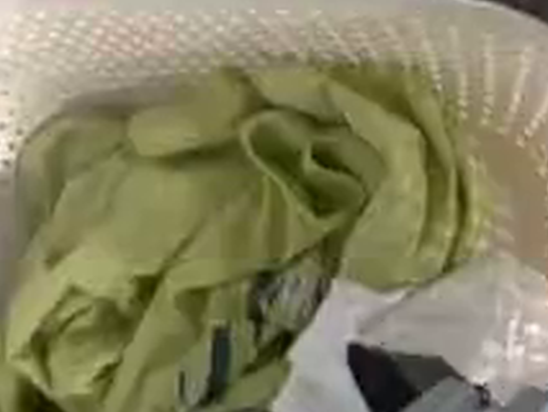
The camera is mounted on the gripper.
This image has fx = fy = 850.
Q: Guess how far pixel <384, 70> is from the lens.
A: Looks like 331mm.
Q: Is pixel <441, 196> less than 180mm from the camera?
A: nope
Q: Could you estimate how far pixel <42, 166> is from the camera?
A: 410mm from the camera.
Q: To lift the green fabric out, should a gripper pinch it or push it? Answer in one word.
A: Pinch
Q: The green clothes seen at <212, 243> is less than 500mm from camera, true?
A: yep
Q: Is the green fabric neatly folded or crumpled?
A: Crumpled in a heap
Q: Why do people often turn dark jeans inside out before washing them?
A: It helps keep the outer side from fading and wearing.
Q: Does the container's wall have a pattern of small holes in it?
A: Yes, its wall is dotted with small holes.
